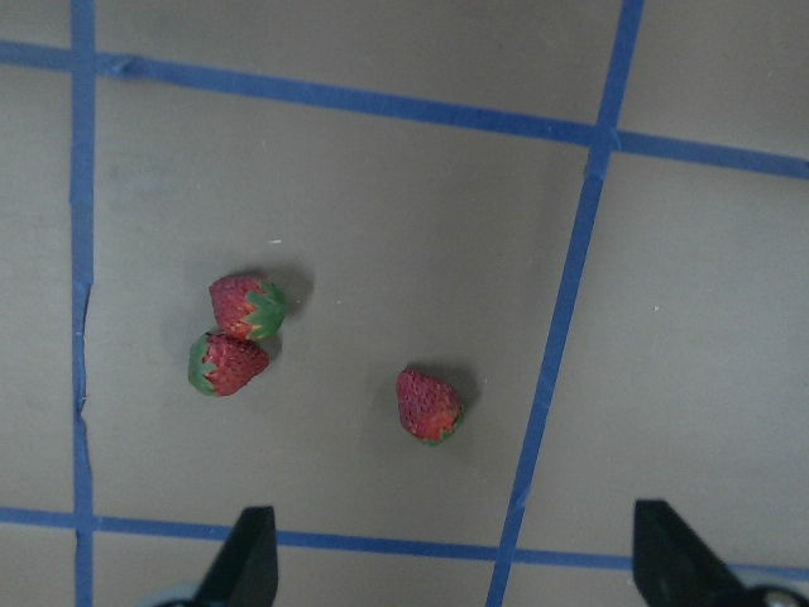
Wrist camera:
Compute the x-y correction (end-effector frame, no approach) needed to point the gripper at the small red green-capped strawberry located at (223, 361). Answer in cm. Positive means right and up. -> -10, 2
How far should I advance the hand so its fingertips are level with the small red green-capped strawberry located at (223, 361), in cm? -> 11
